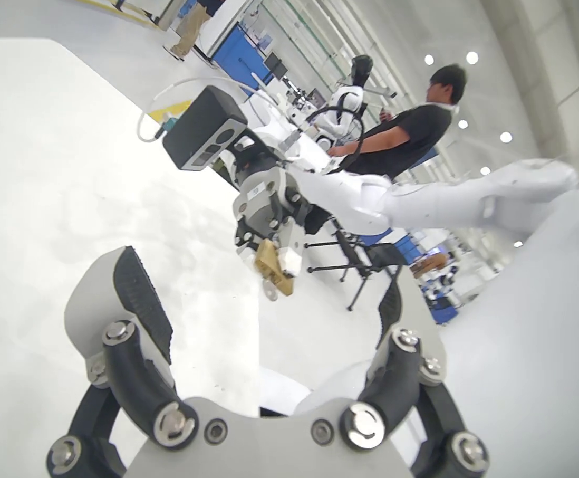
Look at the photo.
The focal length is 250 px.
Question: How far is the spot at pixel [18, 283] from me, looking through this camera, in centimetres? A rough figure will do. Say it as you would aloud.
Answer: nineteen centimetres

Question: Estimate the distance that separates the spot at pixel [18, 283] and the spot at pixel [489, 394]. Measure in centimetres. A rough figure will do. Say it as you would aloud.
Answer: forty-seven centimetres

Question: Of the two, the spot at pixel [498, 17] and the spot at pixel [505, 282], which is closest to the camera?
Answer: the spot at pixel [505, 282]

Question: Report the depth value at the spot at pixel [51, 59]. Measure in centimetres. A rough figure will do. Say it as you would aloud.
Answer: forty-two centimetres

Question: How far do you reckon the spot at pixel [51, 59] is from the spot at pixel [222, 381], in centimetres? A rough figure will do. Say it as you would aloud.
Answer: sixty-three centimetres

